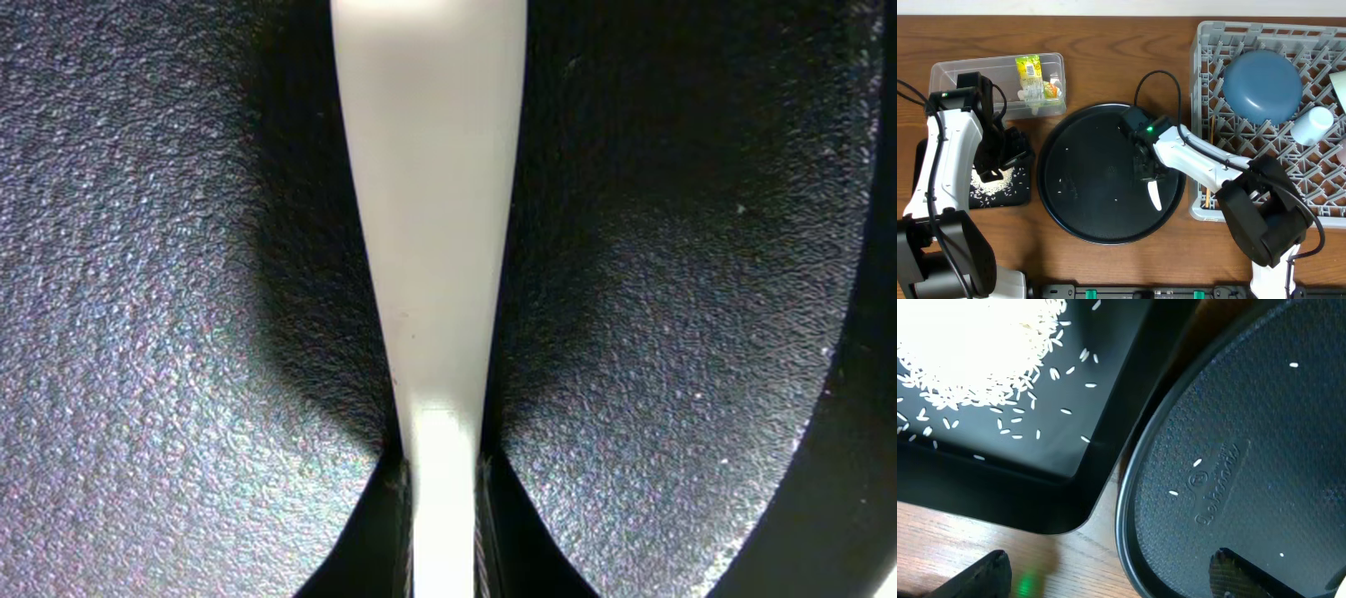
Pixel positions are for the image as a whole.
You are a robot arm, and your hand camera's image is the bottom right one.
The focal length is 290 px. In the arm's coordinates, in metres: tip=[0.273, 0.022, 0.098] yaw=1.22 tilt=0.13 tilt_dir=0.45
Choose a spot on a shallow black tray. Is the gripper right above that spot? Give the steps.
Shallow black tray: pixel (1001, 479)
Where the gripper would land: (1095, 428)
Offset right in the image ≈ -0.064 m
Offset up in the image ≈ -0.035 m
Image right, in the arm's axes = (cos(yaw), sin(yaw)) = (cos(1.22), sin(1.22)) = (0.344, 0.939)
Image up, in the arm's axes = (-sin(yaw), cos(yaw)) = (-0.939, 0.344)
Move = offset right × image right + offset up × image up = -0.064 × (0.344, 0.939) + (-0.035) × (-0.939, 0.344) = (0.011, -0.072) m
New position = tip + move = (0.273, 0.022) + (0.011, -0.072) = (0.284, -0.050) m
Length of the move = √(0.011² + (-0.072)²) = 0.073 m
Lined up (within 0.02 m)? 0.073 ≥ 0.02, so no
